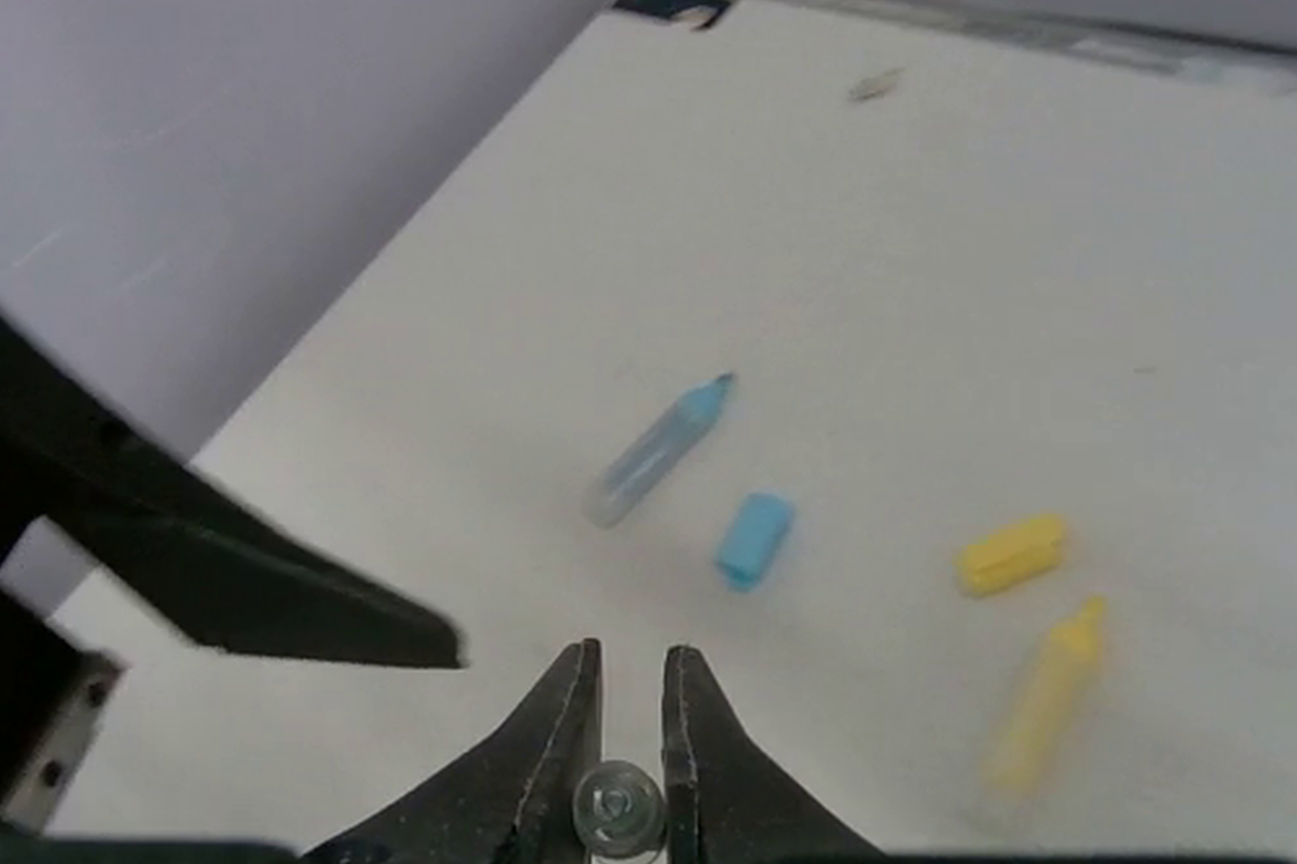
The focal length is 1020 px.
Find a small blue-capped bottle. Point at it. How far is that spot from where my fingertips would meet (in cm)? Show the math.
Where the fingertips would meet: pixel (634, 673), depth ~ 14.9 cm
Small blue-capped bottle: pixel (639, 468), depth ~ 53.4 cm
Ahead = object depth - fingertip depth = 53.4 - 14.9 = 38.5 cm
Right of the fingertips ~ -1.4 cm
Down from the fingertips ~ -6.5 cm
Straight-line distance = sqrt(ahead**2 + right**2 + down**2) = sqrt(38.5**2 + (-1.4)**2 + (-6.5)**2) = 39.1 cm
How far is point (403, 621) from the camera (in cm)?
21.9
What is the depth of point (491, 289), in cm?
65.5
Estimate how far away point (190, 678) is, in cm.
60.0
